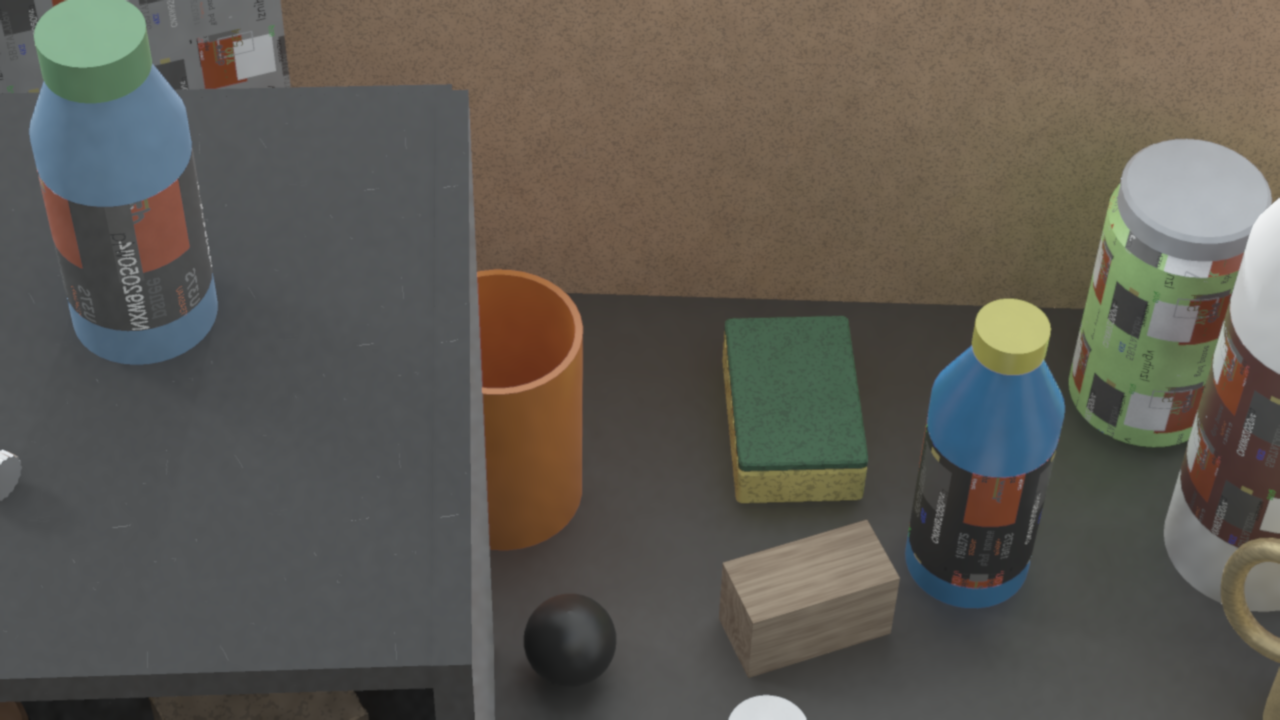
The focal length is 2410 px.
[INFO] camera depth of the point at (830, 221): 115.0 cm
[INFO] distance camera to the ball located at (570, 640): 100.9 cm
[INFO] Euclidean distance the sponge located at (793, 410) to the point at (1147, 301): 16.7 cm
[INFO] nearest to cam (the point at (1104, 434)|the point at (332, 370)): The point at (332, 370)
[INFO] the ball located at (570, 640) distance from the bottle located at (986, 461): 18.8 cm
